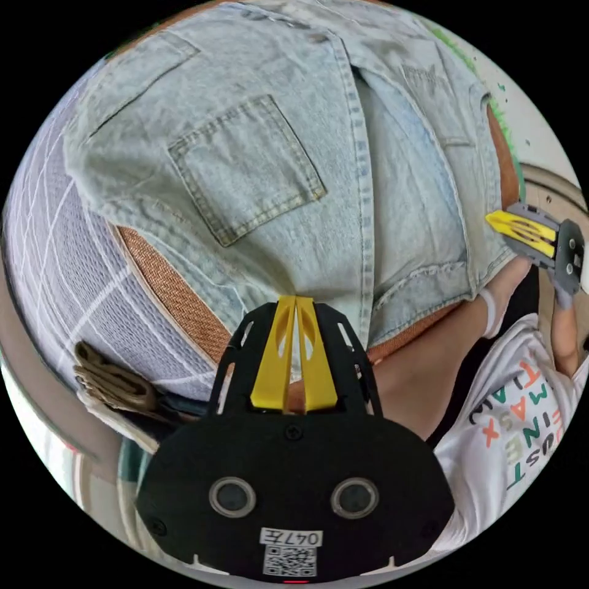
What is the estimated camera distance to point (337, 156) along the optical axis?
14.8 centimetres

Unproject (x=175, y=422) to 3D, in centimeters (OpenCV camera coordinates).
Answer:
(-32.7, 32.7, 32.5)

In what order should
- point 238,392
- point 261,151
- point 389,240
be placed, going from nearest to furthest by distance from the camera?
1. point 238,392
2. point 261,151
3. point 389,240

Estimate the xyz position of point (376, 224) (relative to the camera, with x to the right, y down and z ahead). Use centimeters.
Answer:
(9.8, -9.2, 18.8)

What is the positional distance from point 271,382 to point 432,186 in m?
0.279

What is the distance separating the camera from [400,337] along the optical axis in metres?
0.287

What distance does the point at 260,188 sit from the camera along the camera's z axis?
6.31 inches

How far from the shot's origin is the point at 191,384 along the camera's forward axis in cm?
31.4

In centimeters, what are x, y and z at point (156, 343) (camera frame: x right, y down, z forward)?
(-26.0, 8.0, 25.1)

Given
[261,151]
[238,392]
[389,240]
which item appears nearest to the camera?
[238,392]

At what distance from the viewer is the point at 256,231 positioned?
0.183m

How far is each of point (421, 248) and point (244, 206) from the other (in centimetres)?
23.4

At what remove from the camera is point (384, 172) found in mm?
155

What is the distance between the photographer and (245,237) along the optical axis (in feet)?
0.606

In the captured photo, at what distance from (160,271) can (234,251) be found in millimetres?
117

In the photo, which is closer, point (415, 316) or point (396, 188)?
point (396, 188)

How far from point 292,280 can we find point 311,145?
0.527 ft

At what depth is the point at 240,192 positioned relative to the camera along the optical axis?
0.160 meters

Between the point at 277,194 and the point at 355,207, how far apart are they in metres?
0.090

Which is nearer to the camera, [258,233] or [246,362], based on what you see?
[246,362]

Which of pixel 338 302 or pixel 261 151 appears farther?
pixel 338 302

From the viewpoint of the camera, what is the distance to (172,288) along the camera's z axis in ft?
0.680

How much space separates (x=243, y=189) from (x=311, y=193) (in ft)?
0.245
